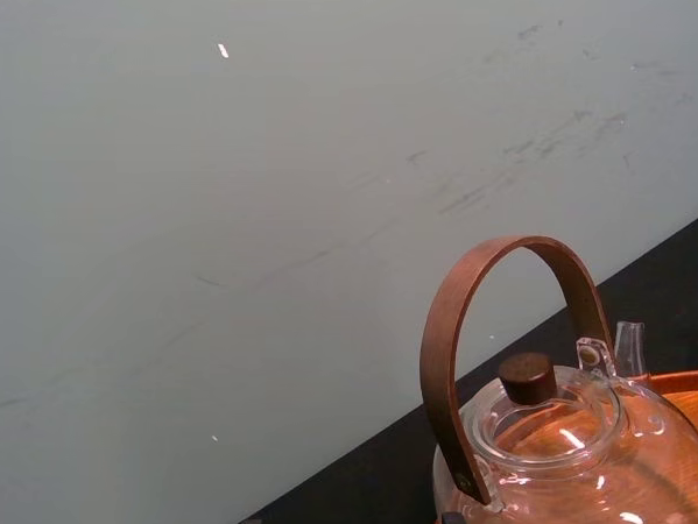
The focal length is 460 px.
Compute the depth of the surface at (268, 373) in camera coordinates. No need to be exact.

Depth: 39 centimetres.

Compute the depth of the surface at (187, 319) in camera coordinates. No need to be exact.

Depth: 36 centimetres.

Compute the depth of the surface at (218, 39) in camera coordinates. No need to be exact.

Depth: 35 centimetres.

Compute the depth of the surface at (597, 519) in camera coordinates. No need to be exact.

Depth: 18 centimetres.

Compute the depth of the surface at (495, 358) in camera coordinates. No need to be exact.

Depth: 44 centimetres.

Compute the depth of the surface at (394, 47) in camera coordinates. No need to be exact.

Depth: 39 centimetres.

